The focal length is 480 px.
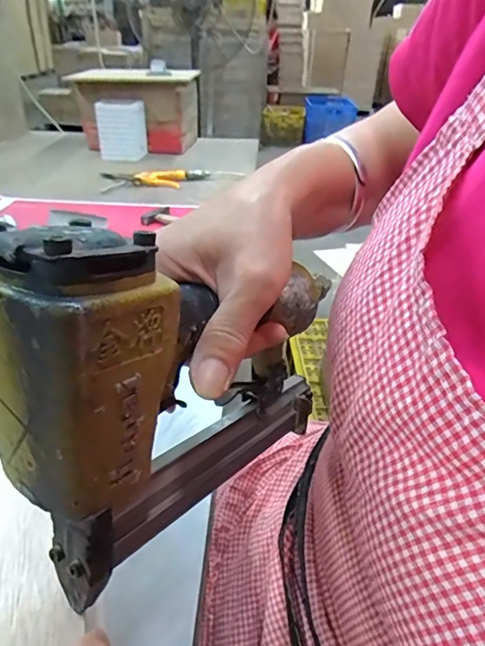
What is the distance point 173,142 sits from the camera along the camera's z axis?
1.437 meters

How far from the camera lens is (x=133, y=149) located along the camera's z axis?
4.557 ft

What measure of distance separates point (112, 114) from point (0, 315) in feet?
4.354

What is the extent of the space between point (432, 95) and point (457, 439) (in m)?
0.201

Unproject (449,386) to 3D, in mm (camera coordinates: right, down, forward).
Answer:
(63, 19, 146)

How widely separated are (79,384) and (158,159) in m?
1.384

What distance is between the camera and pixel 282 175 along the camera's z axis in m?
0.259

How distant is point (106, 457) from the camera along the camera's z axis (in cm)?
17.1

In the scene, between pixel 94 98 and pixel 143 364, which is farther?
pixel 94 98

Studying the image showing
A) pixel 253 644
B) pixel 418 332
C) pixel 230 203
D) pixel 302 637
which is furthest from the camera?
pixel 253 644

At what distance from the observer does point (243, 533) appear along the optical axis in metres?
0.395

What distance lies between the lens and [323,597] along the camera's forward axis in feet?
0.961

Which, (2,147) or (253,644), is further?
(2,147)

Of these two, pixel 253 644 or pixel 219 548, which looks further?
pixel 219 548

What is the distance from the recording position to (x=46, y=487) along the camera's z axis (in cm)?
16.8

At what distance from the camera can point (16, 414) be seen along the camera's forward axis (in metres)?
0.163

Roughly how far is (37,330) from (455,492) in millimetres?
139

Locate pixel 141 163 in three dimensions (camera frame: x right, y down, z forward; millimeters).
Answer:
(-299, -471, 1415)

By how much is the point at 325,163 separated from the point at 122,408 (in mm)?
199

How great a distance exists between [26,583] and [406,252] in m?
0.236

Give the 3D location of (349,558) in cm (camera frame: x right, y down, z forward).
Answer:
(5.9, 13.1, 26.2)

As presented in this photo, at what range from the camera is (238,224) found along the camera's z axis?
0.763ft

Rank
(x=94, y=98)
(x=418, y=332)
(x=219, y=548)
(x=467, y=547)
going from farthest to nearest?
(x=94, y=98) > (x=219, y=548) > (x=418, y=332) > (x=467, y=547)
